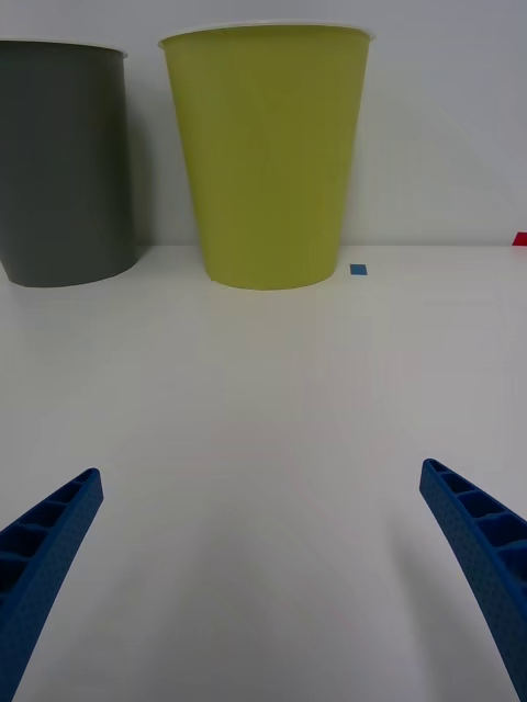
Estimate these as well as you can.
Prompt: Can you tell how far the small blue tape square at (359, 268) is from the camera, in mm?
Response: approx. 522 millimeters

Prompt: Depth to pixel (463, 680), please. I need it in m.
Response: approx. 0.146 meters

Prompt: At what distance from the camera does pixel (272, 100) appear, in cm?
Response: approx. 36.4 centimeters

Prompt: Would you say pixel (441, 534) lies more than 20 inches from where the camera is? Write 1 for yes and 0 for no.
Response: 0

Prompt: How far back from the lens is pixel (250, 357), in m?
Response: approx. 0.340 meters

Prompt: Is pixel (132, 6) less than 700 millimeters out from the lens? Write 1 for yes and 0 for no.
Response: 1

